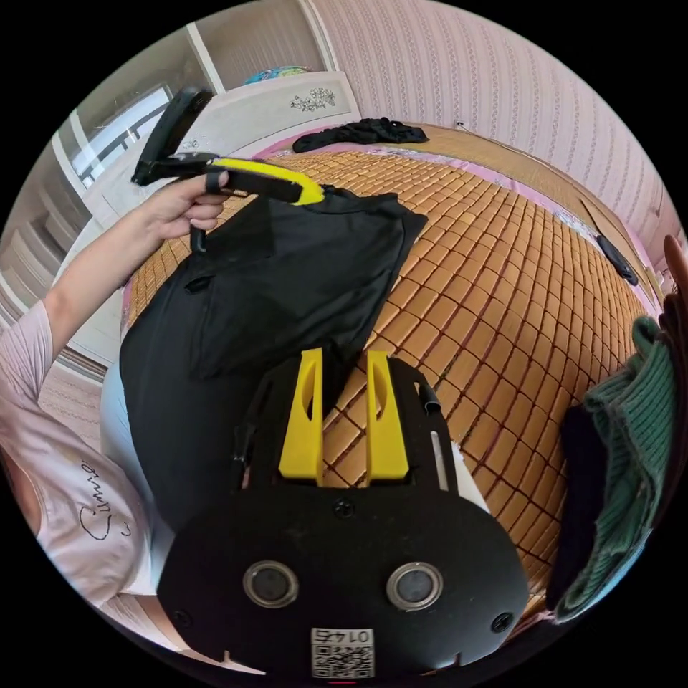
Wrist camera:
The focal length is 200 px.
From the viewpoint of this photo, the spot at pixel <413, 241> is 11.4 in away.
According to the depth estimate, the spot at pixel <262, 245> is 14.1 in from the camera.
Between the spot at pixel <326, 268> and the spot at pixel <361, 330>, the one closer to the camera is the spot at pixel <361, 330>.
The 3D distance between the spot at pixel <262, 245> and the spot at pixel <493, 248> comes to 17.2 in.
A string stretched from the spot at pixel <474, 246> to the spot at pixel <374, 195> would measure 10.0 in.
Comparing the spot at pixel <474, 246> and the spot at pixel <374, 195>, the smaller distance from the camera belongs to the spot at pixel <474, 246>.
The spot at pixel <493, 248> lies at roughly 10.7 in from the camera.
